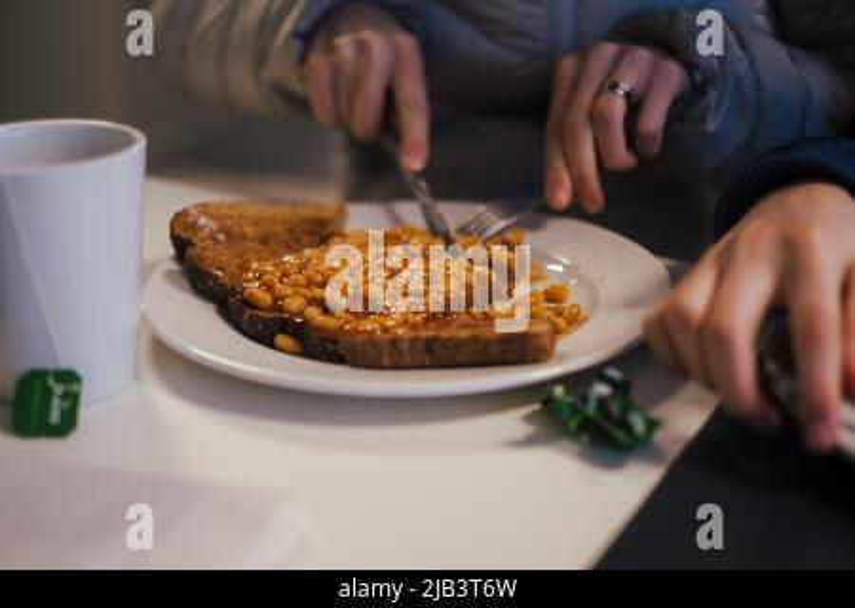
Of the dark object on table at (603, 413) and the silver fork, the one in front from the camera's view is the dark object on table.
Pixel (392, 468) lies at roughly 67 centimetres from the camera.
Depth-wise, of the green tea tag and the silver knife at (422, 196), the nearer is the green tea tag.
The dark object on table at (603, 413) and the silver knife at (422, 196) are 27 centimetres apart.
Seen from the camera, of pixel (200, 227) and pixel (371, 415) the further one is pixel (200, 227).
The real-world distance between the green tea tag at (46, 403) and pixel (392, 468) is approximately 16 centimetres.
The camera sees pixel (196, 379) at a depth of 74 centimetres.
